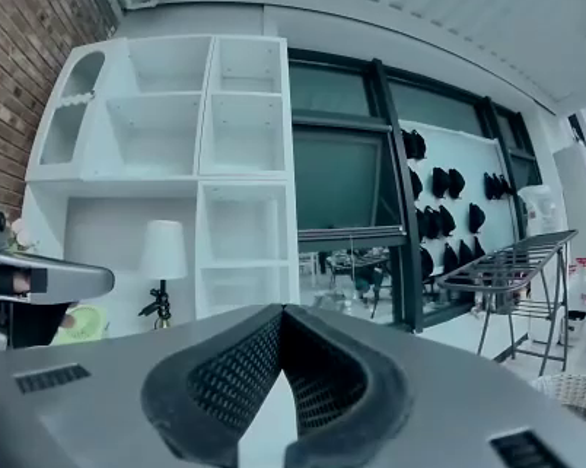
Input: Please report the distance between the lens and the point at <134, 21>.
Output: 90.1 cm
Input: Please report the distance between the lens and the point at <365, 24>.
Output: 122.1 cm
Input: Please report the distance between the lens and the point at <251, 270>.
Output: 95.5 cm
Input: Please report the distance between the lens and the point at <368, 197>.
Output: 156.0 cm
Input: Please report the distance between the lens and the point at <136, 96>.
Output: 59.1 cm
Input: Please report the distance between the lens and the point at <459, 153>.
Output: 172.5 cm
